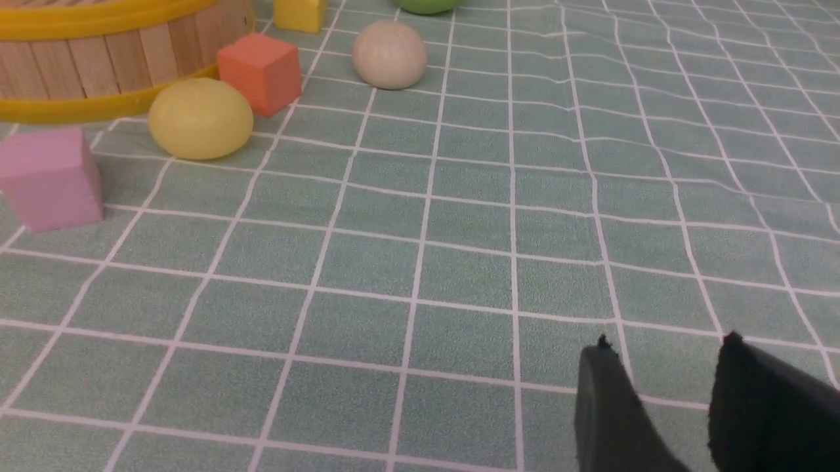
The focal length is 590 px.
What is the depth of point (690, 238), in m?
0.32
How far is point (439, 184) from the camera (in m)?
0.34
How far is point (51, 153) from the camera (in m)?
0.28
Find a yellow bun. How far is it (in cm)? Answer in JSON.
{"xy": [200, 118], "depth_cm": 32.0}
